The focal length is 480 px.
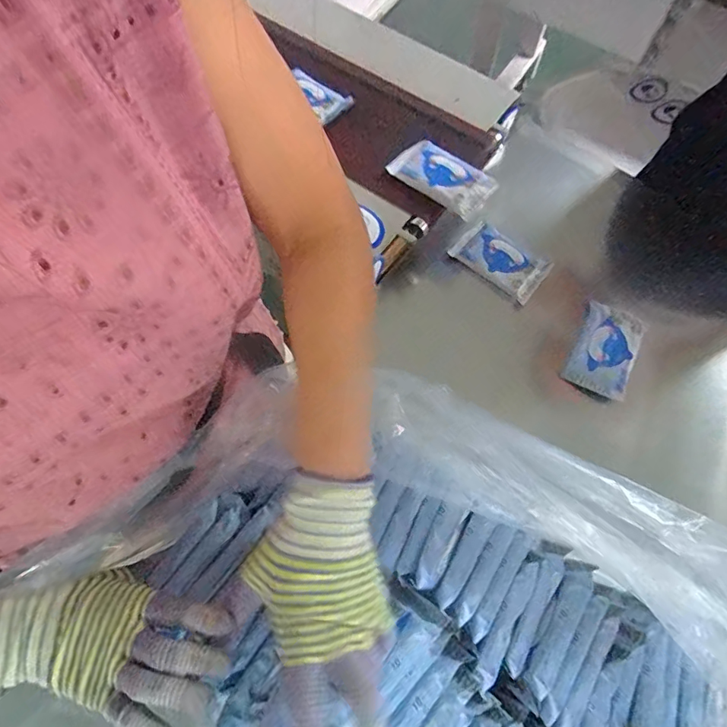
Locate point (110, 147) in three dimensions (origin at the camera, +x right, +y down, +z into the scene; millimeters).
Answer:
(-107, -92, 203)

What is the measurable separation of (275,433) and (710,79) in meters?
1.139

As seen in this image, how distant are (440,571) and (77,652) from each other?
28.9 centimetres

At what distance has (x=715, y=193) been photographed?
775mm

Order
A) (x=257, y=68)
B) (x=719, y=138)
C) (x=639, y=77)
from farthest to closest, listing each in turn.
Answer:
(x=639, y=77) → (x=719, y=138) → (x=257, y=68)

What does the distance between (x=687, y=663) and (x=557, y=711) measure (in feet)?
0.400

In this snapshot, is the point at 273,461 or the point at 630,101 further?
the point at 630,101

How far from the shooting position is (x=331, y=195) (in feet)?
1.040

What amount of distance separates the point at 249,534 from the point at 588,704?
1.059ft

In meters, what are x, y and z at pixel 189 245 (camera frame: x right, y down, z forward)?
(-0.089, -0.060, 0.245)

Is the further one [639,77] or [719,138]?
[639,77]

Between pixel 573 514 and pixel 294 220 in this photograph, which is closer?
pixel 294 220

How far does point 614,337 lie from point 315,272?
50.9cm

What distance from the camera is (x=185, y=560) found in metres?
0.404

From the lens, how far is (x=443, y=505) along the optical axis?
45.7 centimetres

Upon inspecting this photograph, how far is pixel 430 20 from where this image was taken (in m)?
1.218

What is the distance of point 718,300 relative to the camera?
85.2cm

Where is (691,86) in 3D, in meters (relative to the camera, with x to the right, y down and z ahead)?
(0.688, -0.581, 1.003)

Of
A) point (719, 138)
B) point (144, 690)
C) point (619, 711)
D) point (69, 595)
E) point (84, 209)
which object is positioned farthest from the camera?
point (719, 138)

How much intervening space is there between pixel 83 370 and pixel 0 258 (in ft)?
0.240

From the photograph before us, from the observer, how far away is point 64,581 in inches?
14.22

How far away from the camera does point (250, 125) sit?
0.935 feet

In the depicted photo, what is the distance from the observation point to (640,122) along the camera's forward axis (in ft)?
3.716
